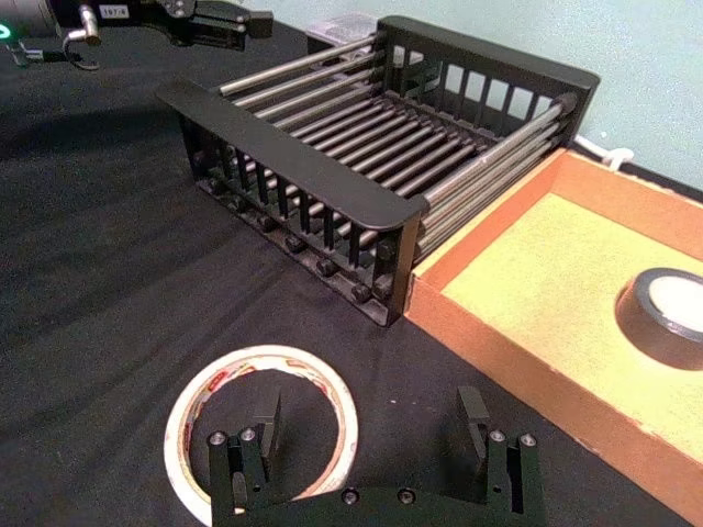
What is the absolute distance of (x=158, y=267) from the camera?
11.67 inches

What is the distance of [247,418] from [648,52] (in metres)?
0.430

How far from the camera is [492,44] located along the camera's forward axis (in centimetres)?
37.5

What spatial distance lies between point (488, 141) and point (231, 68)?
0.347 m

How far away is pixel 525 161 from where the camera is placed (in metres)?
0.319

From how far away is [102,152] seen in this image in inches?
15.80

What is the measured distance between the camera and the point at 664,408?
22.9 centimetres

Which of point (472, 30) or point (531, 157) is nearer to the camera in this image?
point (531, 157)

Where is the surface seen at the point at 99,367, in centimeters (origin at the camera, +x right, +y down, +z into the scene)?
(-14.3, 5.5, 24.1)

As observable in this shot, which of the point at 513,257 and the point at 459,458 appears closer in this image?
the point at 459,458

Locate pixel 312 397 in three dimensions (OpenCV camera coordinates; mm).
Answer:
(-22, 68, 230)

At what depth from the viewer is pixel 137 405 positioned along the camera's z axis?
0.737 feet

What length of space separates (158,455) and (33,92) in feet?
1.604

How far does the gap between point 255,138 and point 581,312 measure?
0.752 ft

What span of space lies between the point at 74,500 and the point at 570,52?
0.506 metres

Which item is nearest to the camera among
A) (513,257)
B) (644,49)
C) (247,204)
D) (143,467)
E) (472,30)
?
(143,467)

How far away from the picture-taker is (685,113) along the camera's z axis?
0.369 metres

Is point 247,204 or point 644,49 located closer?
point 247,204

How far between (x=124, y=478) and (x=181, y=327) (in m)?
0.087

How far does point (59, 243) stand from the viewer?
31.3 centimetres

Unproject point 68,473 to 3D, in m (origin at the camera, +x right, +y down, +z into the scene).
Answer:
(-0.133, 0.095, 0.200)

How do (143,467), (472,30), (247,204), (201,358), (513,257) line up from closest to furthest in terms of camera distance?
(143,467)
(201,358)
(513,257)
(247,204)
(472,30)

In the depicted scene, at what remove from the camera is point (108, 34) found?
2.080 feet
